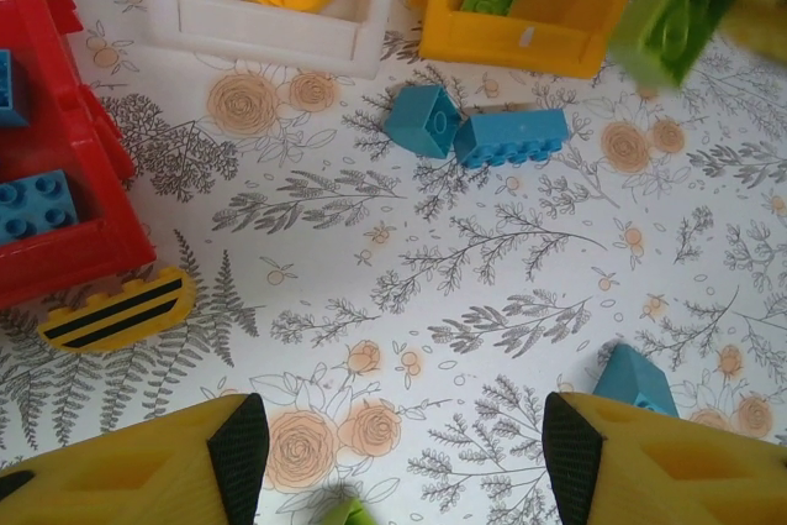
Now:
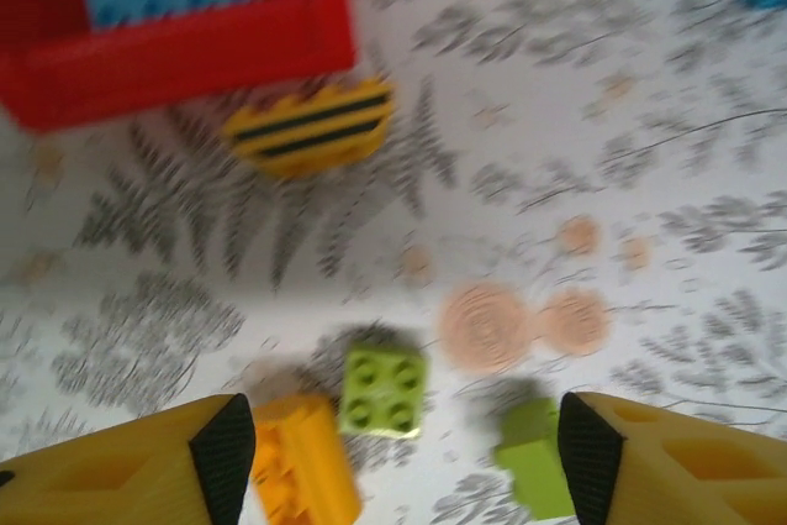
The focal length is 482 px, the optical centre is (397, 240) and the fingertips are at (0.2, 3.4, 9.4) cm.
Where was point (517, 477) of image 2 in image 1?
out of view
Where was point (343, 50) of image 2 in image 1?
[141, 251]
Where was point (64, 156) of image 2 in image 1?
out of view
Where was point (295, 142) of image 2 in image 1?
[104, 329]
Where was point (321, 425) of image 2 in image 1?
out of view
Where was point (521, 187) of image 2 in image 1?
[312, 325]
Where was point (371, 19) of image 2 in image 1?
[177, 210]
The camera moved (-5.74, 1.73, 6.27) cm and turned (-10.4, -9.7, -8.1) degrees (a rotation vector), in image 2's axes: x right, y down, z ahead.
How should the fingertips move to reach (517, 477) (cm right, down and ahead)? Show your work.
Same point in image 1: out of view, so can't triangulate
Estimated depth ≈ 17.8 cm
Right of the camera = (x − centre x) × depth ÷ focal length = (517 − 397) × 17.8 ÷ 482 = 4.4 cm
Down from the camera = (y − centre y) × depth ÷ focal length = (477 − 240) × 17.8 ÷ 482 = 8.8 cm
From the fingertips = (right, down, depth) − fingertips = (4.4, 8.8, 17.8) − (0.2, 3.4, 9.4) = (4.2, 5.4, 8.4) cm
Between the fingers? no
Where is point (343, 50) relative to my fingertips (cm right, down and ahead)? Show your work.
Same point in image 1: (141, 251)
Lens distortion: small
Without the rotation = (141, 251) rotated by (10.4, 9.7, 8.1) degrees = (241, 136)
Disparity in x = 241 − 343 = -102 px
Pixels from centre = 241 − 397 = -156 px
Depth = (focal length × move right − pixels from centre × move ahead) ÷ disparity = (482 × (-5.74) − (-156) × 6.27) ÷ (-102) = (-2766.68 − (-978.12)) ÷ (-102) = -1788.56 ÷ (-102) = 17.5 cm
Right of the camera = (x − centre x) × depth ÷ focal length = (343 − 397) × 17.5 ÷ 482 = -2.0 cm
Down from the camera = (y − centre y) × depth ÷ focal length = (50 − 240) × 17.5 ÷ 482 = -6.9 cm
From the fingertips = (right, down, depth) − fingertips = (-2.0, -6.9, 17.5) − (0.2, 3.4, 9.4) = (-2.2, -10.3, 8.1) cm
Between the fingers? no
